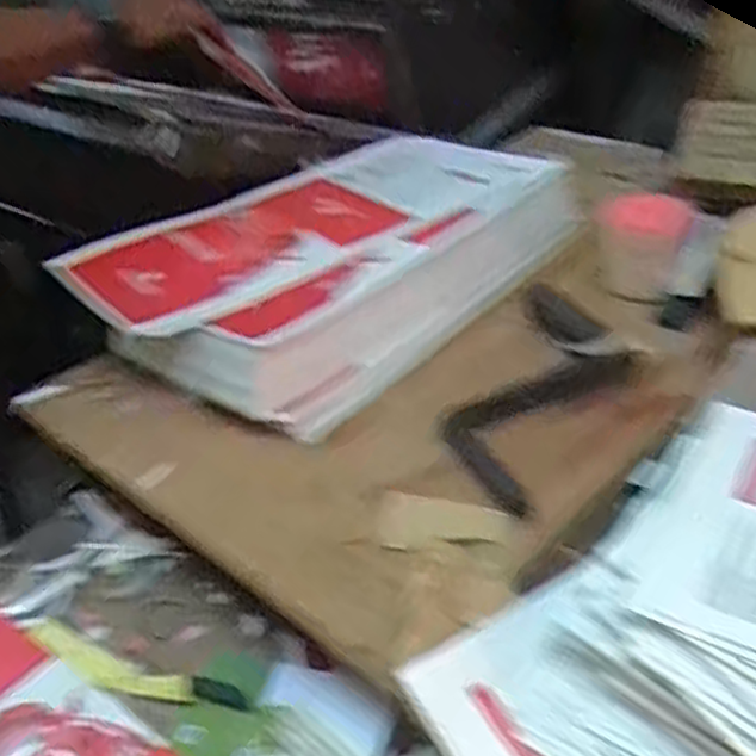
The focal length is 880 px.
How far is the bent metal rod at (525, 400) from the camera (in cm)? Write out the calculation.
Endpoints: (598, 321), (476, 482)
Actual size ≈ 14.0 cm
Size in pixels = √((598 - 476)² + (482 - 321)²) = 202 px
Distance from the camera = focal length × actual size / size in pixels = 880 × 14.0 / 202 = 61.0 cm
